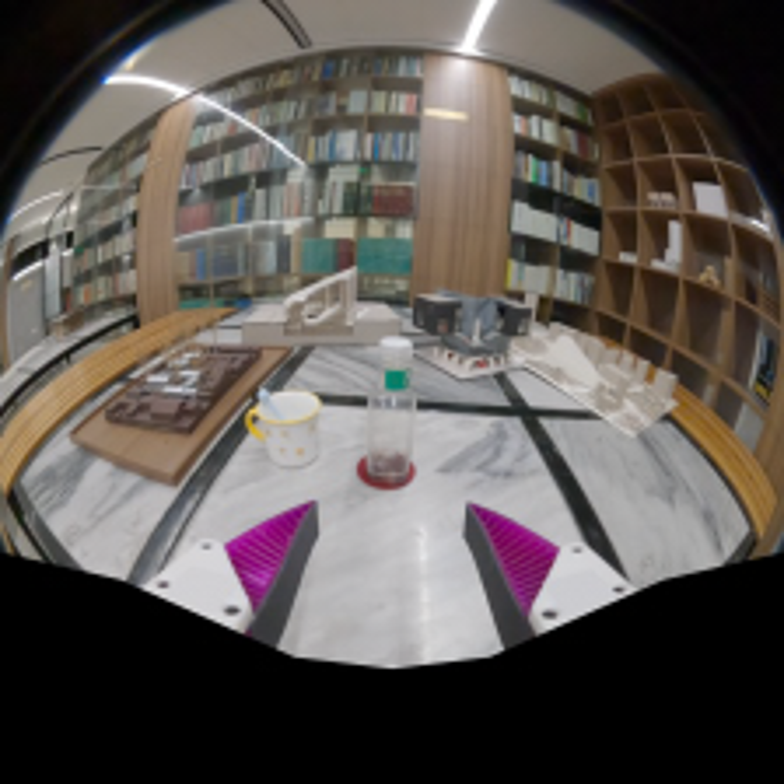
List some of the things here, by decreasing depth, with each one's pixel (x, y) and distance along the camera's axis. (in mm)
1. white architectural model: [330, 309]; 1002 mm
2. white architectural model: [446, 358]; 904 mm
3. white architectural model: [610, 383]; 847 mm
4. brown architectural model: [176, 393]; 529 mm
5. white mug: [292, 442]; 431 mm
6. clear plastic bottle: [393, 404]; 376 mm

